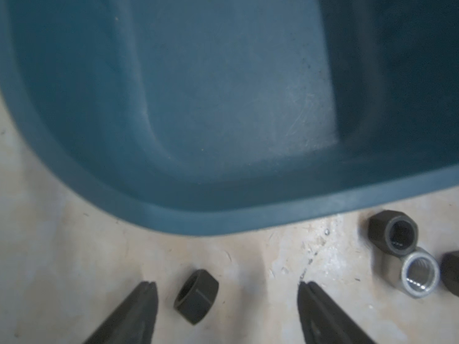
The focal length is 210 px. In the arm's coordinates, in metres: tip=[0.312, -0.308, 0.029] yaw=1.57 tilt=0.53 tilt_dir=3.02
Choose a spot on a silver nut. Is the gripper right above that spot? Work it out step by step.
Silver nut: pixel (412, 272)
Spot straight below the gripper: (220, 280)
Error right in the image ≈ 0.110 m
Error up in the image ≈ -0.003 m
Image right, in the arm's axes = (cos(yaw), sin(yaw)) = (cos(1.57), sin(1.57)) = (0.001, 1.000)
Image up, in the arm's axes = (-sin(yaw), cos(yaw)) = (-1.000, 0.001)
Move = error right × image right + error up × image up = 0.110 × (0.001, 1.000) + (-0.003) × (-1.000, 0.001) = (0.003, 0.110) m
New position = tip + move = (0.312, -0.308) + (0.003, 0.110) = (0.315, -0.198) m
Length of the move = √(0.003² + 0.110²) = 0.110 m
Lined up (within 0.02 m)? 0.110 ≥ 0.02, so no
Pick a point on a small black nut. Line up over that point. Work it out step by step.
Small black nut: pixel (392, 227)
Spot straight below the gripper: (220, 280)
Error right in the image ≈ 0.097 m
Error up in the image ≈ 0.021 m
Image right, in the arm's axes = (cos(yaw), sin(yaw)) = (cos(1.57), sin(1.57)) = (0.001, 1.000)
Image up, in the arm's axes = (-sin(yaw), cos(yaw)) = (-1.000, 0.001)
Move = error right × image right + error up × image up = 0.097 × (0.001, 1.000) + 0.021 × (-1.000, 0.001) = (-0.021, 0.097) m
New position = tip + move = (0.312, -0.308) + (-0.021, 0.097) = (0.291, -0.211) m
Length of the move = √((-0.021)² + 0.097²) = 0.099 m
Lined up before the move (within 0.02 m)? 0.099 ≥ 0.02, so no
